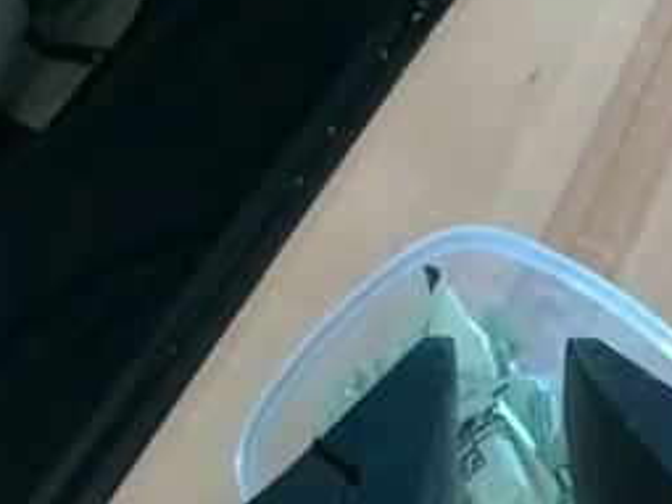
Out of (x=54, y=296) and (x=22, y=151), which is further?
(x=22, y=151)

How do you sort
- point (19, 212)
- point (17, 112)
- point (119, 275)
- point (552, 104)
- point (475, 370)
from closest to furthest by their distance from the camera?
point (475, 370) → point (552, 104) → point (119, 275) → point (19, 212) → point (17, 112)

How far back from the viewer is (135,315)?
0.473m

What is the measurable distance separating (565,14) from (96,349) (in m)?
0.302

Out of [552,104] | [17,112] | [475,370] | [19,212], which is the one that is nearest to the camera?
[475,370]

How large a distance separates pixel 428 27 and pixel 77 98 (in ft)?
1.014

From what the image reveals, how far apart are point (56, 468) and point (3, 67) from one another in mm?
364

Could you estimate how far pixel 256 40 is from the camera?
21.57 inches

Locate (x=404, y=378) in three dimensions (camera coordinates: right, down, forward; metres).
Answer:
(0.008, 0.014, 0.093)

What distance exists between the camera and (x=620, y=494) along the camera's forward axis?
0.083m

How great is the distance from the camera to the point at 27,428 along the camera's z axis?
47.0cm

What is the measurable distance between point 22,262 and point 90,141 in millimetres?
81

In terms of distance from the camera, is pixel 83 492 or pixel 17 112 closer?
pixel 83 492

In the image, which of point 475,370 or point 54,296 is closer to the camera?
point 475,370

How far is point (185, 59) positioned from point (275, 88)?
64mm

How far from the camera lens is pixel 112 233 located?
0.499m

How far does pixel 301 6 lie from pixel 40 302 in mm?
240

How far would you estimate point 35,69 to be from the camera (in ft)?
1.850

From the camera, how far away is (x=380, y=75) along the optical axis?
0.976 ft

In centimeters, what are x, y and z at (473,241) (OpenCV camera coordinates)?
(3.0, -0.2, 18.3)

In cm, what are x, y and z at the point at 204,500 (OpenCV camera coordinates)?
(-3.3, 6.5, 23.2)

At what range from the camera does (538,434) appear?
0.182 metres

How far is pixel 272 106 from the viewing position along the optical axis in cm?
51.8
